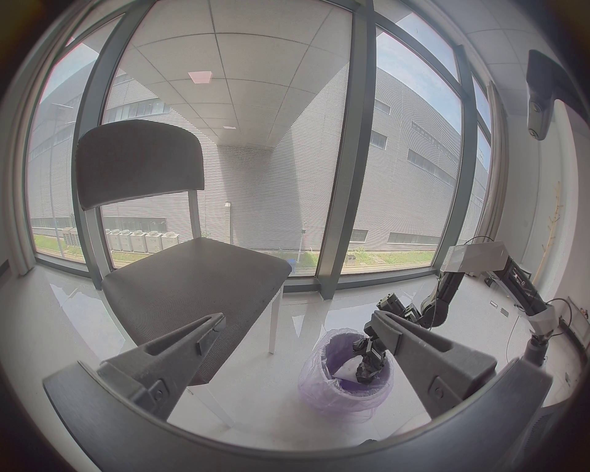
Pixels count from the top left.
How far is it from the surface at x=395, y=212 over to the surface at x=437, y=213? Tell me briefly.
Somewhere around 60.3 centimetres.
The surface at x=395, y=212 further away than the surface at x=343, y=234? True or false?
True
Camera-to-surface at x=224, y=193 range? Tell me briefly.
73.2 centimetres.
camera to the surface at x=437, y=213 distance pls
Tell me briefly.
I'd say 115.1 centimetres.
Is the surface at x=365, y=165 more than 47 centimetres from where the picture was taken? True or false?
True
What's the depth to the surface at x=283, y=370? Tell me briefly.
It's roughly 50.2 centimetres from the lens.
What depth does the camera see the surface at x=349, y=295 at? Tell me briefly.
The surface at x=349, y=295 sits about 99.5 centimetres away.
